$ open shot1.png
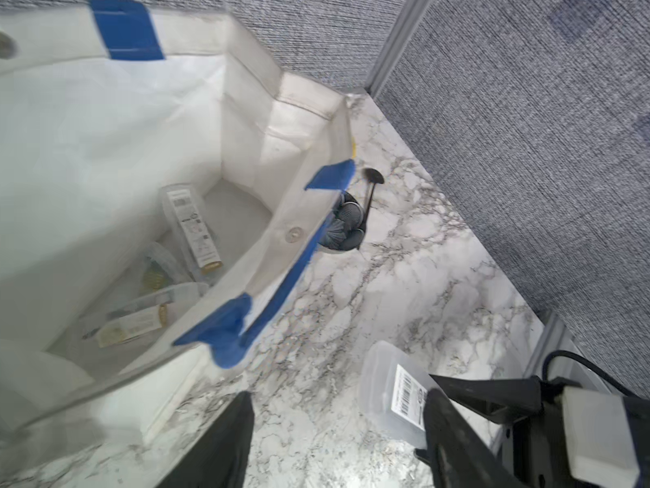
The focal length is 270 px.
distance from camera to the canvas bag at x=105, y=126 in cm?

24.9 cm

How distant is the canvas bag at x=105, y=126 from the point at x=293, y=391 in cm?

32.8 cm

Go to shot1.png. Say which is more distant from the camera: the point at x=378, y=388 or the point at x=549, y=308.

the point at x=549, y=308

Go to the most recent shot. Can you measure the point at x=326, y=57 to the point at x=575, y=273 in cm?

71.8 cm

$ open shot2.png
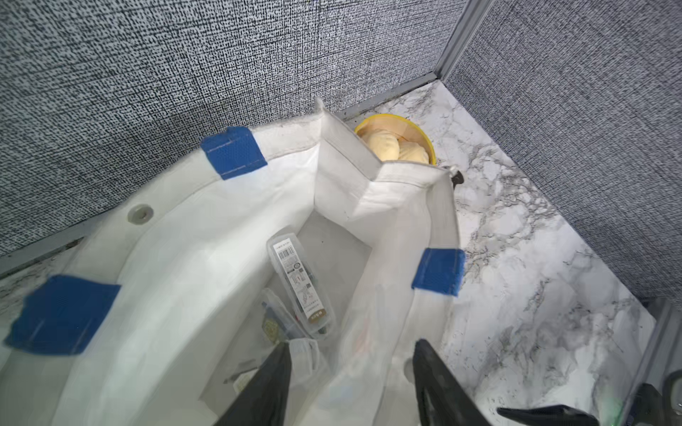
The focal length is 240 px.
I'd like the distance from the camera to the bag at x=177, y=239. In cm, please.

20.0 cm

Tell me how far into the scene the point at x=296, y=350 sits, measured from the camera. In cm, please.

28.0 cm

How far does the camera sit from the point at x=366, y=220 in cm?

30.7 cm

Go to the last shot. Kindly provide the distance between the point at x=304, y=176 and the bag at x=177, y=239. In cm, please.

12.5 cm

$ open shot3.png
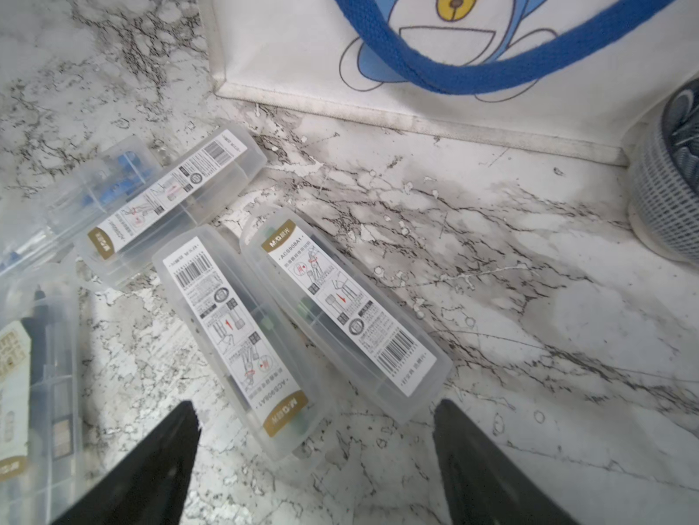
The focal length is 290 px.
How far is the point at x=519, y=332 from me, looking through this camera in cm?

18.7 cm

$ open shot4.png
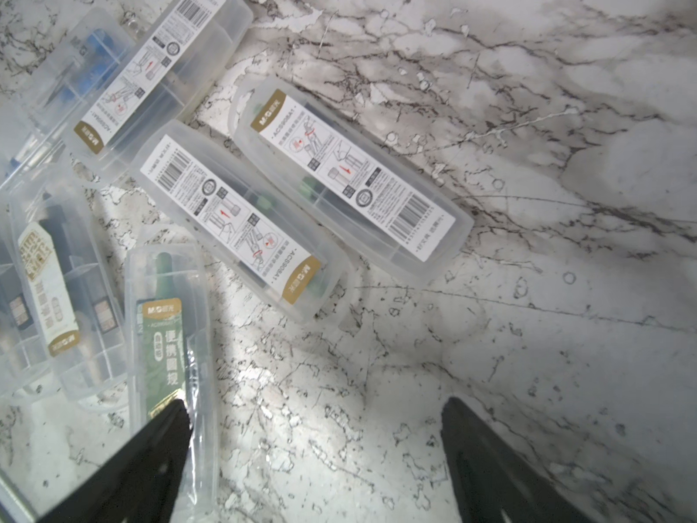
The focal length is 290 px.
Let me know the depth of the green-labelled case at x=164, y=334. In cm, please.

14.2 cm

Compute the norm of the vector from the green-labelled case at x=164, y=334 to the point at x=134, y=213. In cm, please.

7.9 cm

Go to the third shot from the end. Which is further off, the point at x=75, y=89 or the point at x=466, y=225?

the point at x=466, y=225

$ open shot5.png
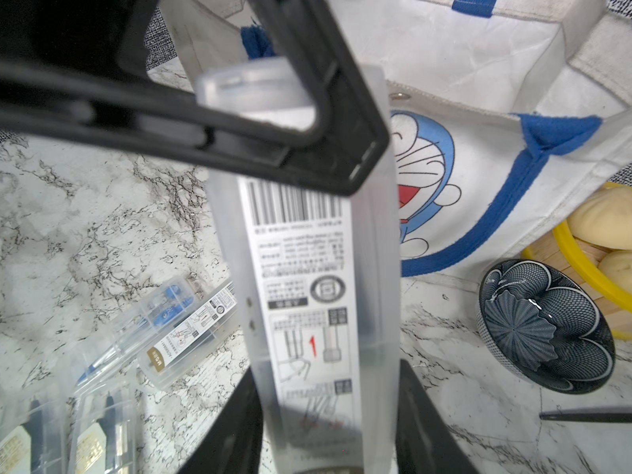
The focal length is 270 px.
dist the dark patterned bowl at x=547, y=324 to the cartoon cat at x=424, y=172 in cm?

22.0 cm

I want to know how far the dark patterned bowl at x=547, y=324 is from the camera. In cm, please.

27.2 cm

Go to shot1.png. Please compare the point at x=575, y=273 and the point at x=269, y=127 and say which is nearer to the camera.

the point at x=269, y=127

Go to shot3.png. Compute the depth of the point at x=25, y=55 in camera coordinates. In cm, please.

23.3 cm

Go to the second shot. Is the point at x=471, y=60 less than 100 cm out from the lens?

yes

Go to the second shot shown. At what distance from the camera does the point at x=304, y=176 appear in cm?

25.2 cm

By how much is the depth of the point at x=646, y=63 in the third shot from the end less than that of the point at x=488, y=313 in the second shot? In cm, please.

23.6 cm

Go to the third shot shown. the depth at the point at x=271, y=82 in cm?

22.1 cm

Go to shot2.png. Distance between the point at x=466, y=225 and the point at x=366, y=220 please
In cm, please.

27.4 cm

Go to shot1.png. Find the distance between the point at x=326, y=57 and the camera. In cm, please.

61.4 cm

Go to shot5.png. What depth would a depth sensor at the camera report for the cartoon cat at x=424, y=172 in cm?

20.1 cm

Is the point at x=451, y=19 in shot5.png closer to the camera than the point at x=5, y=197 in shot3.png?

no

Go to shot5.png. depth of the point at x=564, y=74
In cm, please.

20.1 cm

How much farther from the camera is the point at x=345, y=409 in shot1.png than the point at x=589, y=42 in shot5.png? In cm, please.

17.8 cm

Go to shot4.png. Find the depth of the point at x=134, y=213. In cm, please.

16.8 cm

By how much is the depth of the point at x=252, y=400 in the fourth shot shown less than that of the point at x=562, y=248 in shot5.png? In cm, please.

12.0 cm

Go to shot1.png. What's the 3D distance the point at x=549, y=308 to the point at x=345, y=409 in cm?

61.1 cm

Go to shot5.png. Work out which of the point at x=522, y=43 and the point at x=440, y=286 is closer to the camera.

the point at x=522, y=43

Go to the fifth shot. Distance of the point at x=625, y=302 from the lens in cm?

24.6 cm

